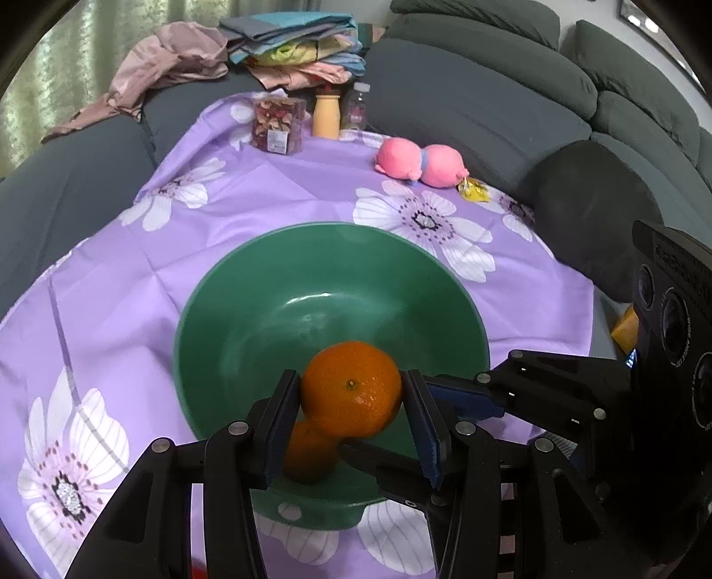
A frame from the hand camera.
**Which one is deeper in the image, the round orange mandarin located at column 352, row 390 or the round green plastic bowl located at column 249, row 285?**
The round green plastic bowl.

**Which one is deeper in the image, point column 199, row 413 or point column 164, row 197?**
Point column 164, row 197.

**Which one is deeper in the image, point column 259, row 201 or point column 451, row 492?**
Point column 259, row 201.

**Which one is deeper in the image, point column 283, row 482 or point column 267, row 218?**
Point column 267, row 218.

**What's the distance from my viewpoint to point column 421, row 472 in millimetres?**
~81 mm.

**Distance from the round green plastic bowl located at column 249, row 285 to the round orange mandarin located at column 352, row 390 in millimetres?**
~151 mm.

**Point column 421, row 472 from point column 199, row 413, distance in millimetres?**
~124 mm.

